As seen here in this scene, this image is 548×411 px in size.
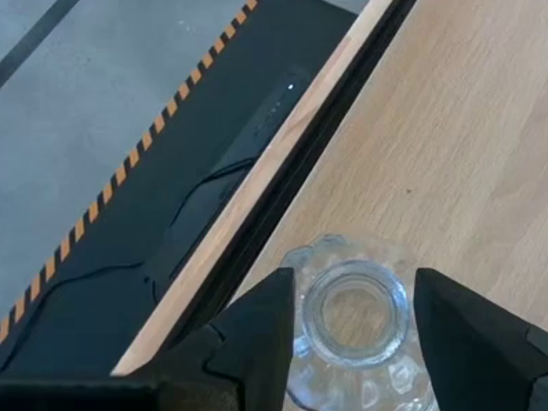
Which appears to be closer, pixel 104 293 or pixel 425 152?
pixel 425 152

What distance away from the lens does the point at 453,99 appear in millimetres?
208

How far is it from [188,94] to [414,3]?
1.228 meters

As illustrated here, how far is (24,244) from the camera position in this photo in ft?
4.378

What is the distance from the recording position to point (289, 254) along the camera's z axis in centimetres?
19.3

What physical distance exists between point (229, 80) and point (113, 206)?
1.641ft

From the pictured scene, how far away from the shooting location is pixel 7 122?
58.40 inches

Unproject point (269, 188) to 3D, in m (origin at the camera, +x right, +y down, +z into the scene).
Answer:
(-0.002, -0.014, 0.360)

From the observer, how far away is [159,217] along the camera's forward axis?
1.271 metres

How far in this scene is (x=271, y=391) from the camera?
0.077 meters

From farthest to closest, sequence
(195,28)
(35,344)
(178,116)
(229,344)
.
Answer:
(195,28)
(178,116)
(35,344)
(229,344)

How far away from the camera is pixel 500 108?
20.3cm

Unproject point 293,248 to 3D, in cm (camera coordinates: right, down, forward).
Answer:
(0.9, 1.9, 19.4)

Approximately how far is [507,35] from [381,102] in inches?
2.96

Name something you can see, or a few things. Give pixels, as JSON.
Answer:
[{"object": "clear vase", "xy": [351, 338]}]

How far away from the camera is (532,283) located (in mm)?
175

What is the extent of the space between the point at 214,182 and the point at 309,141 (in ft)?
1.393

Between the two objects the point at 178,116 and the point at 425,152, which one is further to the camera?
the point at 178,116
